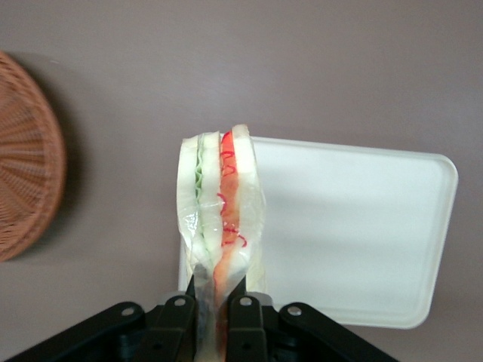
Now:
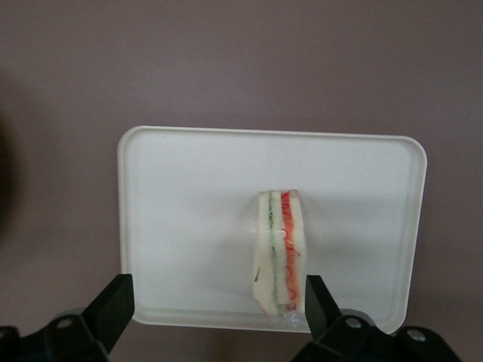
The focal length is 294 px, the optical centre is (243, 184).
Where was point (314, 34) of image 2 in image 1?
[369, 60]
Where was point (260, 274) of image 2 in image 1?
moved
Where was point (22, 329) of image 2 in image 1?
[79, 313]
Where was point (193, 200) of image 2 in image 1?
hidden
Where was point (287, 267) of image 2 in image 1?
moved
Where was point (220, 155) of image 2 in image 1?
[277, 162]
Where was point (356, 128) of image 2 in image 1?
[398, 145]
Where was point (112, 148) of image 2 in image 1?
[178, 151]
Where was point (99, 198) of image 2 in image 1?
[161, 196]
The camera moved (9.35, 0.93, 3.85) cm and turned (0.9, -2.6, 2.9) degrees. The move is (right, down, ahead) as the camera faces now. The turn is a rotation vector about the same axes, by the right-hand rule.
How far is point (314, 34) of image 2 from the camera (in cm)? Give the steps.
Match in image 1: (369, 60)
Lens distortion: small
Without the rotation = (369, 60) rotated by (-0.9, 2.6, -2.9) degrees = (378, 56)
Disparity in x = 378 - 314 = 64 px
Pixels from centre = 378 - 243 = 135 px
Depth = (focal length * move right - pixels from centre * move ahead) / disparity = (294 * 9.35 - 135 * 3.85) / 64 = (2748.9 - 519.75) / 64 = 2229.15 / 64 = 34.8 cm
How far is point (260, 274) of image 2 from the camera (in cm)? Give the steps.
Match in image 1: it moved, so can't triangulate
Depth by eye: about 32.4 cm
